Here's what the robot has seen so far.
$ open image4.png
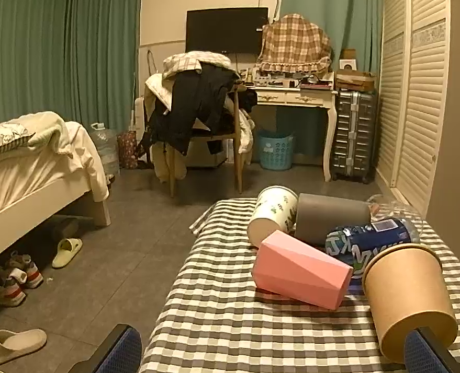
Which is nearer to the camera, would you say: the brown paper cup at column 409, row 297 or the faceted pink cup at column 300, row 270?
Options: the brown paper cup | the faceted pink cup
the brown paper cup
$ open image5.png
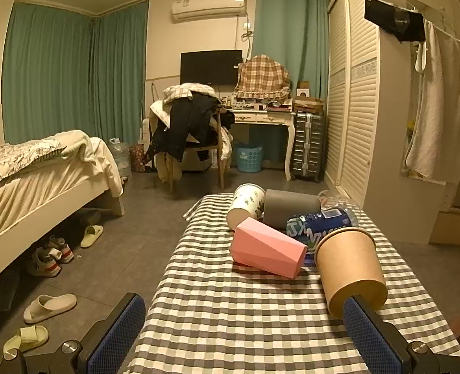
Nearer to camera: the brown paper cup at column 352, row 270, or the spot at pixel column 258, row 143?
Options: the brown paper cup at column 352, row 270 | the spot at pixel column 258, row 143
the brown paper cup at column 352, row 270
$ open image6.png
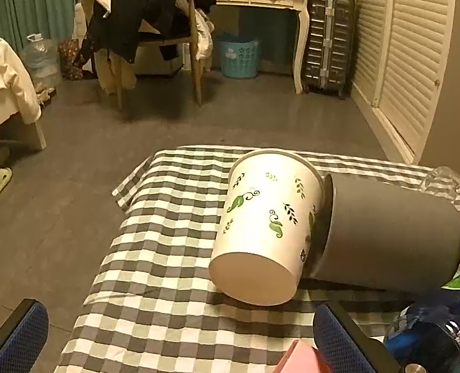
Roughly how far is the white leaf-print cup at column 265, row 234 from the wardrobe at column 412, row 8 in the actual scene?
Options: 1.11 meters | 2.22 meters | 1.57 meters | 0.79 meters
1.57 meters
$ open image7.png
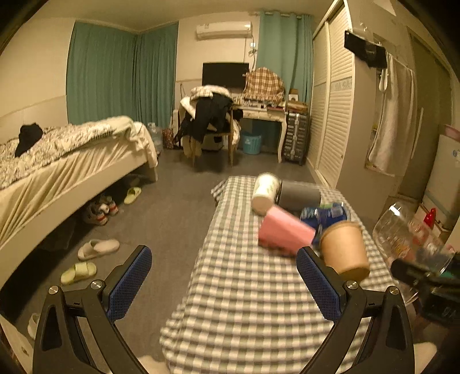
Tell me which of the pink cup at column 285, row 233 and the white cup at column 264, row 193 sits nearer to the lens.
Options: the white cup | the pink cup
the pink cup
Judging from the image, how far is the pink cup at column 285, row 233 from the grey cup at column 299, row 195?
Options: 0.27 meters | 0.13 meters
0.13 meters
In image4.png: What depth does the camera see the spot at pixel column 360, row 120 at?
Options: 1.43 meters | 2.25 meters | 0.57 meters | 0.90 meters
2.25 meters
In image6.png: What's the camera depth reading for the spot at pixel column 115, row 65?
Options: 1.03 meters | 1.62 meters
1.62 meters
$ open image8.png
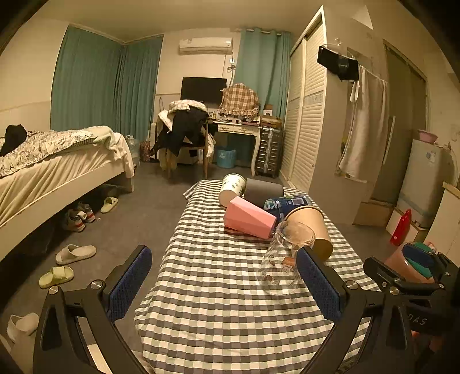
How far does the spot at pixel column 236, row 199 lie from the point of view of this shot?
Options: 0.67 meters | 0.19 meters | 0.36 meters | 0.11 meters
0.36 meters
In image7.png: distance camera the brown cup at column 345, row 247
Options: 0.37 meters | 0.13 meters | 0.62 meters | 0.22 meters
0.22 meters
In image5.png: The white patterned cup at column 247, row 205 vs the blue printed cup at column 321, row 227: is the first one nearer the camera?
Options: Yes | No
No
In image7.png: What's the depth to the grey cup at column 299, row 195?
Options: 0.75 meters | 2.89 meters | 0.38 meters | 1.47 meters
0.38 meters
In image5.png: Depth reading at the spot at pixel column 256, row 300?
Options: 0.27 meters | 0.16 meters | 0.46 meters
0.27 meters
